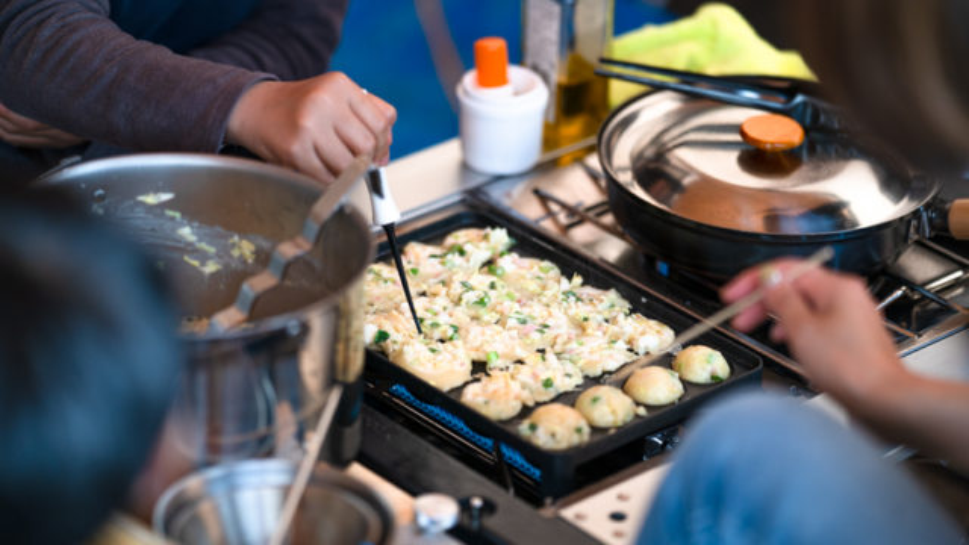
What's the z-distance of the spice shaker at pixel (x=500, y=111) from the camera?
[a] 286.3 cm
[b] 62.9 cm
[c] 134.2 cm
[c]
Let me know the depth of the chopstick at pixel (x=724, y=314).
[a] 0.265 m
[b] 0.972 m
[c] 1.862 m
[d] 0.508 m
[b]
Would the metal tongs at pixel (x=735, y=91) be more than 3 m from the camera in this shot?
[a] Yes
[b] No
[b]
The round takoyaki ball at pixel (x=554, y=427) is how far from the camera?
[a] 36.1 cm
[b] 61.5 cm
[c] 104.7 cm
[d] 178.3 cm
[c]
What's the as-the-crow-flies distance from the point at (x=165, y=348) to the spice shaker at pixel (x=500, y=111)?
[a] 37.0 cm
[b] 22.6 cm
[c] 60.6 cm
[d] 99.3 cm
[c]
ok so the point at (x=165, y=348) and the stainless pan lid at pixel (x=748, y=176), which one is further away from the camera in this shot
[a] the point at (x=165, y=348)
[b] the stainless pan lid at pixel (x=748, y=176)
[b]
